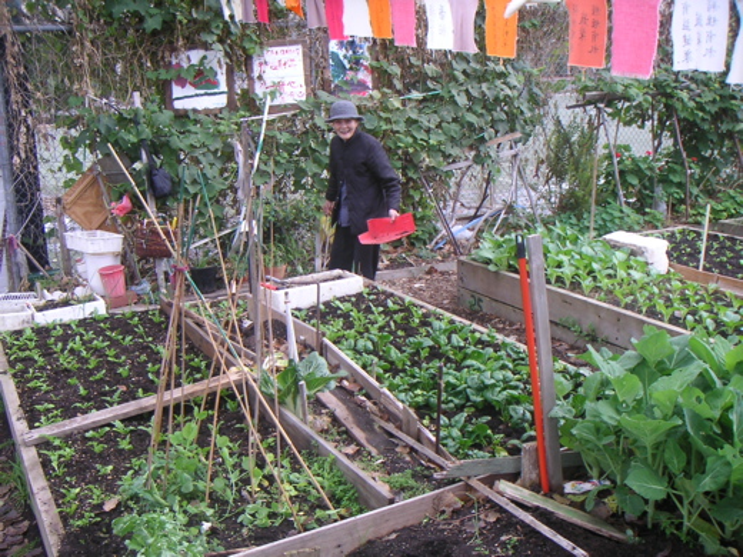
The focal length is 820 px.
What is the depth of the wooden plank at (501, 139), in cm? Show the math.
Edges: (485, 144), (521, 133)
Actual span: about 34.2 cm
Span in pixels = sqrt((521 - 485)^2 + (144 - 133)^2) = 38 px
Distance from the camera = focal length * actual span / span in pixels = 820 * 34.2 / 38 = 738.0 cm
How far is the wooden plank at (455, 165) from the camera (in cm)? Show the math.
Edges: (441, 170), (473, 162)
Actual span: about 30.0 cm
Span in pixels = sqrt((473 - 441)^2 + (170 - 162)^2) = 33 px
Distance from the camera = focal length * actual span / span in pixels = 820 * 30.0 / 33 = 745.5 cm
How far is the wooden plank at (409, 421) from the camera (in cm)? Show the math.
Edges: (403, 405), (416, 438)
Actual span: about 15.9 cm
Span in pixels = sqrt((416 - 403)^2 + (438 - 405)^2) = 35 px
Distance from the camera = focal length * actual span / span in pixels = 820 * 15.9 / 35 = 372.5 cm
